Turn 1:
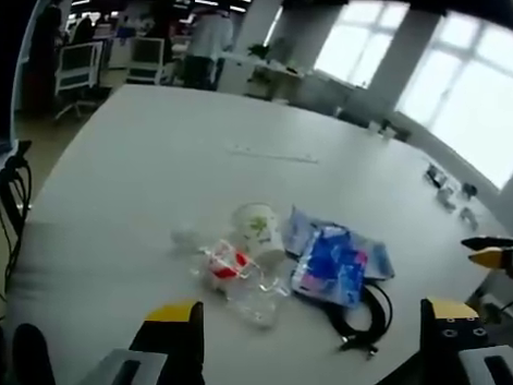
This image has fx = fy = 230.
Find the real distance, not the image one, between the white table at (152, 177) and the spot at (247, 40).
223.4in
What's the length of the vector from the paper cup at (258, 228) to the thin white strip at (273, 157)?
14.1in
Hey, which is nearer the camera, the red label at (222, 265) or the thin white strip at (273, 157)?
the red label
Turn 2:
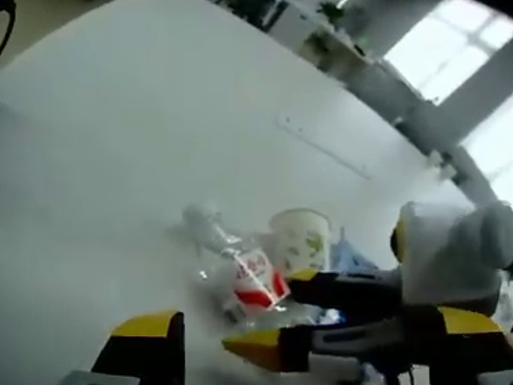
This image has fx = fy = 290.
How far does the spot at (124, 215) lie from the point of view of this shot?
9.9in
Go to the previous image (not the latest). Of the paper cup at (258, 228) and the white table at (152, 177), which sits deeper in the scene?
the white table
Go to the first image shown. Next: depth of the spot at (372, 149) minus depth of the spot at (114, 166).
23.9in
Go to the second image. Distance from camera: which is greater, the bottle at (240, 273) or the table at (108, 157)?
the table
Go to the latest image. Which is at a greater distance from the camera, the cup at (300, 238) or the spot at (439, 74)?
the spot at (439, 74)
